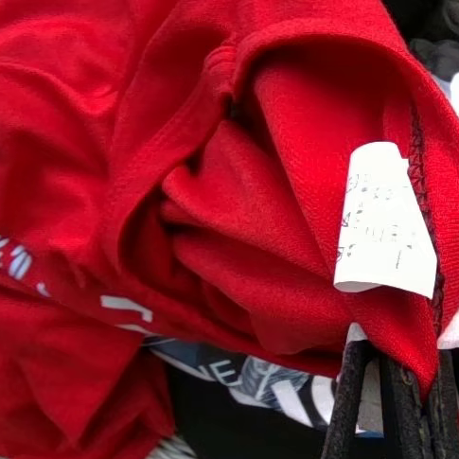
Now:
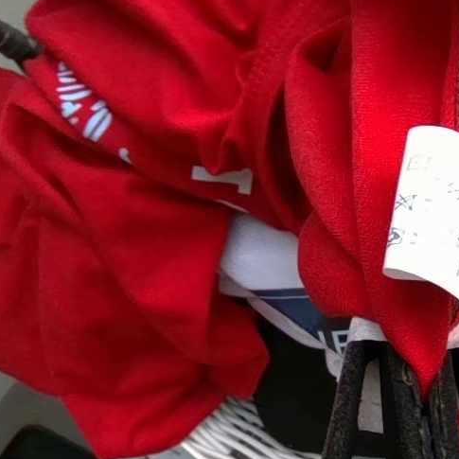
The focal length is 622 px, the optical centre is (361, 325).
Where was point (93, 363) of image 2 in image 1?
[24, 426]
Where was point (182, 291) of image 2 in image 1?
[67, 351]
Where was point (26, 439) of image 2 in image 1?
out of view
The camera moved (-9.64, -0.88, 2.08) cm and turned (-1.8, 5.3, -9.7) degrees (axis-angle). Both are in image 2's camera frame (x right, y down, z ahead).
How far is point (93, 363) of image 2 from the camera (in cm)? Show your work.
In image 1: (24, 426)
Lens distortion: small
Corrected for the turn = (24, 426) rotated by (1.8, -5.3, 9.7) degrees = (-65, 345)
Shift in x = -65 − 93 = -158 px
Pixels from centre = -65 − 361 = -426 px
Depth = (focal length × move right − pixels from centre × move ahead) ÷ shift = (622 × (-9.64) − (-426) × 2.08) ÷ (-158) = (-5996.08 − (-886.08)) ÷ (-158) = -5110 ÷ (-158) = 32.3 cm
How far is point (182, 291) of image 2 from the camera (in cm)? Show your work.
In image 1: (67, 351)
Lens distortion: small
Corrected for the turn = (67, 351) rotated by (1.8, -5.3, 9.7) degrees = (-5, 275)
Shift in x = -5 − 182 = -187 px
Pixels from centre = -5 − 361 = -366 px
Depth = (focal length × move right − pixels from centre × move ahead) ÷ shift = (622 × (-9.64) − (-366) × 2.08) ÷ (-187) = (-5996.08 − (-761.28)) ÷ (-187) = -5234.8 ÷ (-187) = 28.0 cm
